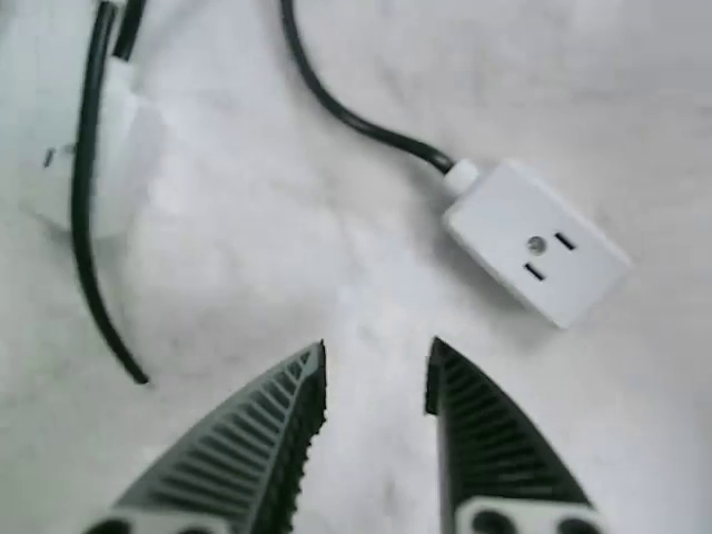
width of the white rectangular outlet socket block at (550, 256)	30 millimetres
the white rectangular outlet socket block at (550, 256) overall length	53 millimetres
